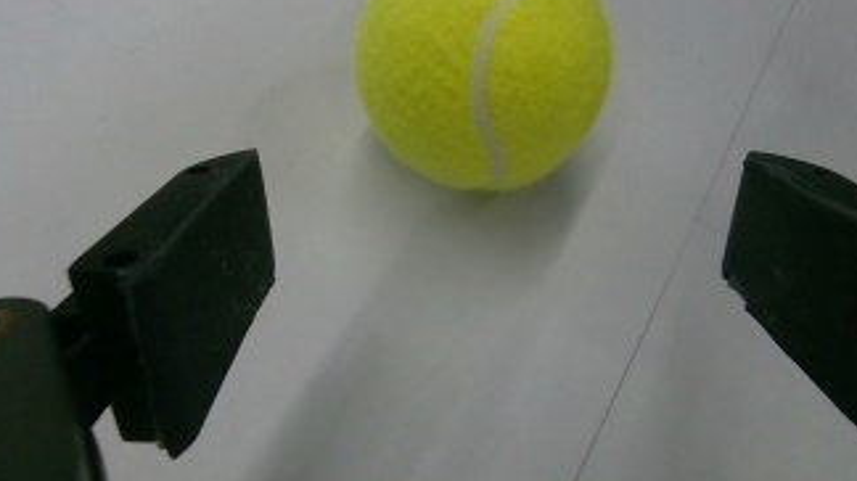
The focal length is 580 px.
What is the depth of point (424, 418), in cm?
13.5
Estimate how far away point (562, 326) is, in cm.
15.3
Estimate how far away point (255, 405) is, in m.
0.131
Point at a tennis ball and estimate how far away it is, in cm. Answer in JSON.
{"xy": [485, 35], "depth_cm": 12.1}
